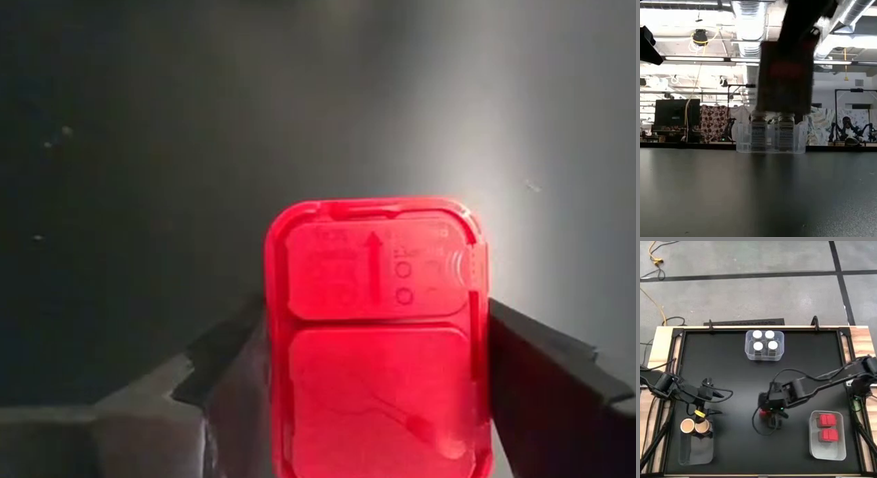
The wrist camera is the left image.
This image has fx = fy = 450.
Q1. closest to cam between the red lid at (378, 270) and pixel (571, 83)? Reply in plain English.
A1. When the red lid at (378, 270) and pixel (571, 83) are compared by distance to the camera, the closer is the red lid at (378, 270).

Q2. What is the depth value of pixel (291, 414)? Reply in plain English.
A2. Pixel (291, 414) lies at roughly 8.8 cm from the camera.

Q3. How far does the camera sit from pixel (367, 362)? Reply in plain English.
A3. The estimated depth of pixel (367, 362) from the camera is 8.6 cm.

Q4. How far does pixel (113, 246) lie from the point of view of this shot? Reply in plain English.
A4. The range from the camera to pixel (113, 246) is 24.6 cm.

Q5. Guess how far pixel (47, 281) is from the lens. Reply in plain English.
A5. In this image, the depth of pixel (47, 281) is roughly 24.9 cm.

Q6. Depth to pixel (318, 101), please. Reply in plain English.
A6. The range from the camera to pixel (318, 101) is 24.2 cm.

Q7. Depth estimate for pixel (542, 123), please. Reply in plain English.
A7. The distance between the lens and pixel (542, 123) is 22.6 cm.

